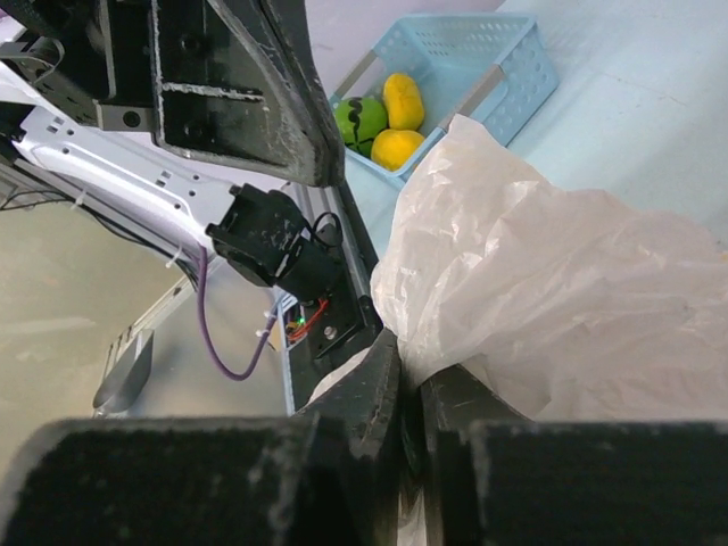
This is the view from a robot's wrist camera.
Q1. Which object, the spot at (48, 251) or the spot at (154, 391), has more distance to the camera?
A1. The spot at (48, 251)

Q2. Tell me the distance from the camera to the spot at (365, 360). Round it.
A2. Approx. 11 cm

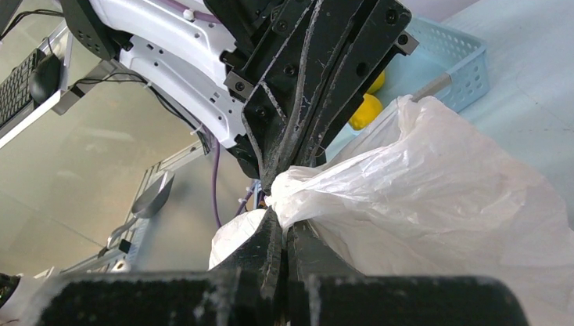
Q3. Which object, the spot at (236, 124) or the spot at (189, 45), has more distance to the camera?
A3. The spot at (236, 124)

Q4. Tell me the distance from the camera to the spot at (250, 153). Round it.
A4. Approx. 49 cm

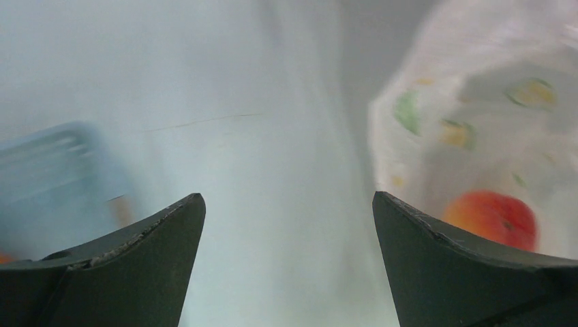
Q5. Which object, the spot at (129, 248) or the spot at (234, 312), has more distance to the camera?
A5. The spot at (234, 312)

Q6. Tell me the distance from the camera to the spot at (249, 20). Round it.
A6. Approx. 35 cm

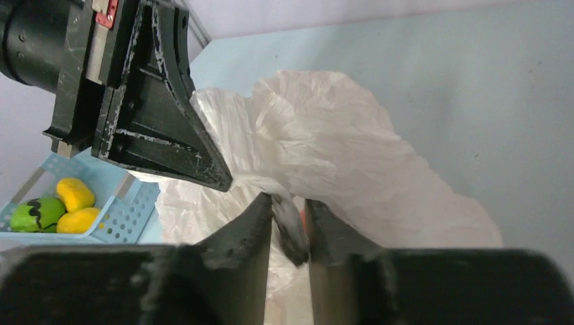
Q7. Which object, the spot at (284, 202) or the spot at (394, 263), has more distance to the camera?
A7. The spot at (284, 202)

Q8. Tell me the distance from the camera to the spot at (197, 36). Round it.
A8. Approx. 89 cm

